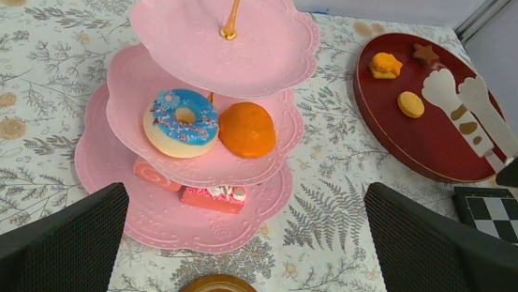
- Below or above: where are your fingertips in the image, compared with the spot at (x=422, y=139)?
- The fingertips appear below the spot at (x=422, y=139) in the image.
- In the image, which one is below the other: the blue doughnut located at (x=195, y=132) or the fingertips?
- In the image, the fingertips are below the blue doughnut located at (x=195, y=132).
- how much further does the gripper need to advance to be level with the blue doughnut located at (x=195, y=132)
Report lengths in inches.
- Close to 6.0in.
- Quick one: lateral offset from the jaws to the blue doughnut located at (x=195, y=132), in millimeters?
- 50mm left, approximately.
